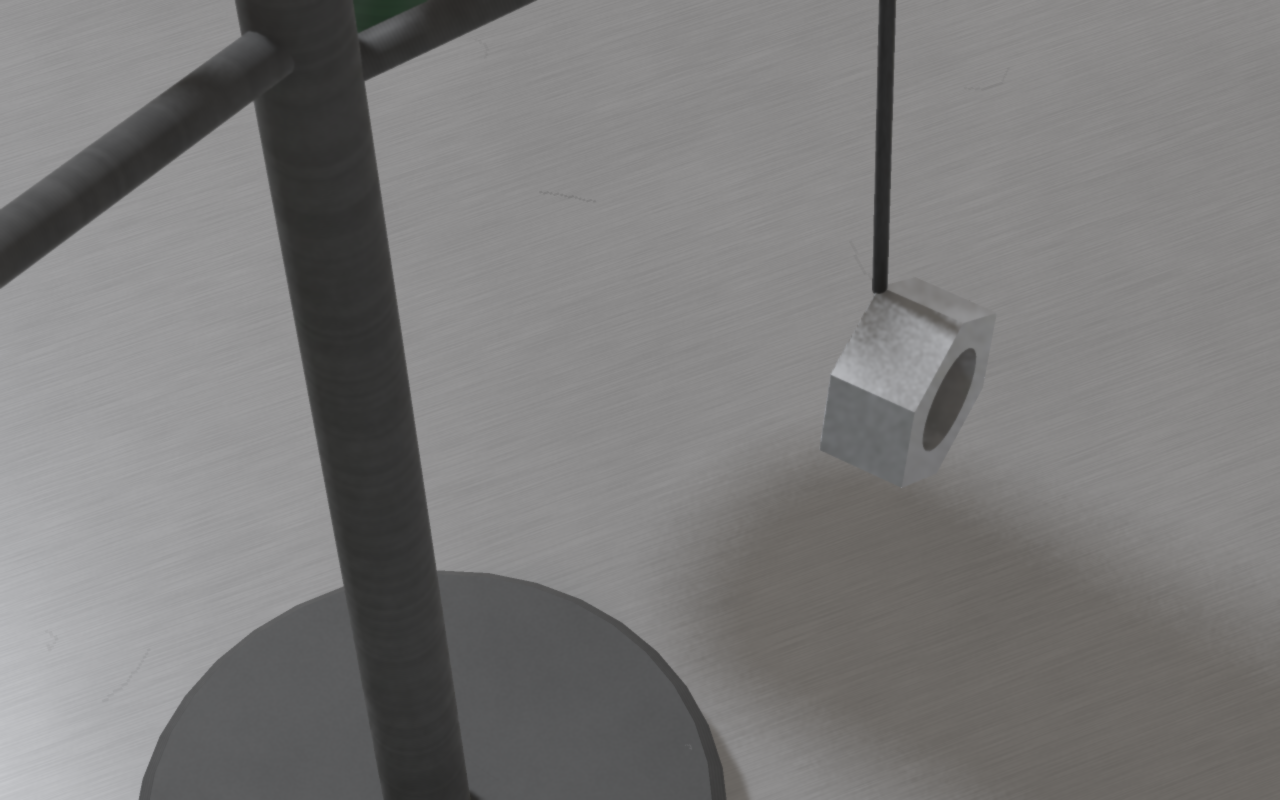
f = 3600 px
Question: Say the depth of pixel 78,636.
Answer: 75.2 centimeters

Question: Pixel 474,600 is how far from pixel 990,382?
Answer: 12.7 centimeters

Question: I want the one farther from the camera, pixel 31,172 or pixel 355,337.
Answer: pixel 31,172

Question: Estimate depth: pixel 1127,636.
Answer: 74.3 centimeters

